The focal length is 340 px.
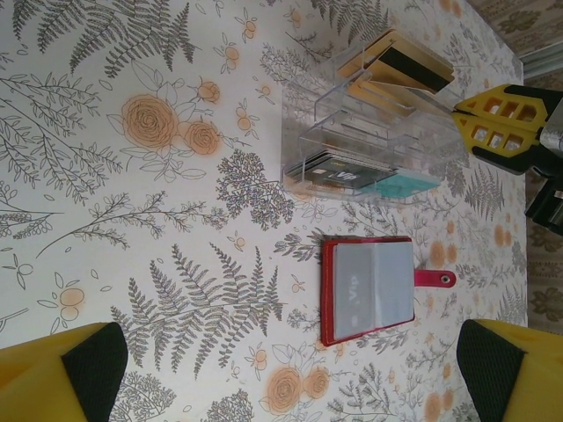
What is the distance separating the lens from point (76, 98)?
22.1 centimetres

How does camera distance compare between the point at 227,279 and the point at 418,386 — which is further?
the point at 418,386

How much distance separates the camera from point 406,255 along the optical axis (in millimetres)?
418

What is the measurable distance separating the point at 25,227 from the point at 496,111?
0.318 m

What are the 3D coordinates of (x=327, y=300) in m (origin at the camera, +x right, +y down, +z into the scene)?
(0.042, 0.087, 0.336)

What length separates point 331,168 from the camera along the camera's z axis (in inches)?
11.95

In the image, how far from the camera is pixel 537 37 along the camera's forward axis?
0.716 m

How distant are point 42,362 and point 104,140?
193 millimetres

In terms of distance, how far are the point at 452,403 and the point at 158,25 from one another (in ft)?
1.881

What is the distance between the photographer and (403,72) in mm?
268

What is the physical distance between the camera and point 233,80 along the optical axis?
11.58 inches

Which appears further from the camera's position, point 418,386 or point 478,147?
point 418,386

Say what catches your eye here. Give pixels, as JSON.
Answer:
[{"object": "clear tray", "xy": [369, 141]}]

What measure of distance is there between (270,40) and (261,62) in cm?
2.8

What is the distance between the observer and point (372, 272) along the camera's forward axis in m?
0.376

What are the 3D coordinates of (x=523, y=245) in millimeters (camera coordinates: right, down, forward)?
(480, 69, 681)

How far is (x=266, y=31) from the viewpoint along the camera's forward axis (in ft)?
1.044

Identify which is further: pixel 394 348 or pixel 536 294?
pixel 536 294
